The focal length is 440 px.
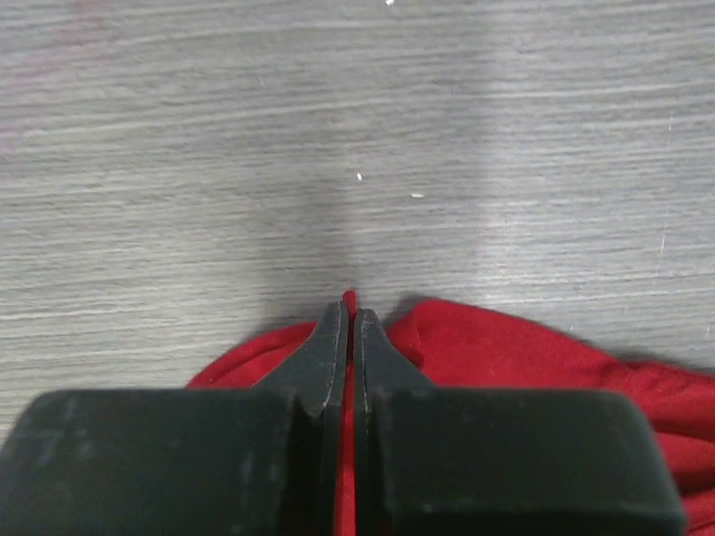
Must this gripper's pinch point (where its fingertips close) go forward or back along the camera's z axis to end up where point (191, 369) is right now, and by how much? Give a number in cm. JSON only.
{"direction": "forward", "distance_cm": 2.1}

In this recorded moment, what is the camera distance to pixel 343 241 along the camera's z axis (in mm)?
159

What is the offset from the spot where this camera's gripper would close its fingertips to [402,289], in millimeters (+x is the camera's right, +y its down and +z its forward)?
(19, -10, 13)

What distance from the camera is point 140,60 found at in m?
0.15

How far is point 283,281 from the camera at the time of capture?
16.3cm

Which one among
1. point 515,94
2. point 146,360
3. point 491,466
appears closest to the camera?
point 491,466

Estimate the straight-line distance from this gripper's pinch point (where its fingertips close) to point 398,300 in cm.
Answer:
2.3

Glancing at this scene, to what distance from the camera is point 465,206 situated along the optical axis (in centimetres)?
15.6

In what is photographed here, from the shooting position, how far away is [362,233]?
0.521 feet

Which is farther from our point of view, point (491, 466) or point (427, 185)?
point (427, 185)

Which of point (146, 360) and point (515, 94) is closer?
point (515, 94)

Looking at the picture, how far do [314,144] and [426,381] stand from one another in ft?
0.32

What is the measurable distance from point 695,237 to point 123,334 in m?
0.22

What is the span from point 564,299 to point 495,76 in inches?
3.32

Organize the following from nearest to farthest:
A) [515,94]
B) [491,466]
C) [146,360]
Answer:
[491,466]
[515,94]
[146,360]

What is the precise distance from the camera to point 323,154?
0.502ft

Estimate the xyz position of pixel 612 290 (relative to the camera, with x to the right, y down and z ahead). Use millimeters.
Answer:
(95, 9, 162)

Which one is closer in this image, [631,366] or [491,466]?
[491,466]

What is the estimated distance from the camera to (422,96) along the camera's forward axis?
0.15 metres

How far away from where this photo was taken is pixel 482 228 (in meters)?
0.16

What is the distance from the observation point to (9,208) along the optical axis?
0.518 ft

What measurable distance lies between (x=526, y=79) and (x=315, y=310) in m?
0.11

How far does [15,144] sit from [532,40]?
0.18m

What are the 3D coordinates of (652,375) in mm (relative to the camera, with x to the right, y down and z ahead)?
(109, 40, 160)

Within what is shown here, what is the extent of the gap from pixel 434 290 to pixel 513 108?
6.9 cm

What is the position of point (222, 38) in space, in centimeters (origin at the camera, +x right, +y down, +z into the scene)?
(-4.6, -7.7, 14.6)

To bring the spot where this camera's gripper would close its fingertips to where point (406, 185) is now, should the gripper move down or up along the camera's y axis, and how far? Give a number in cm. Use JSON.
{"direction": "up", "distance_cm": 4.7}
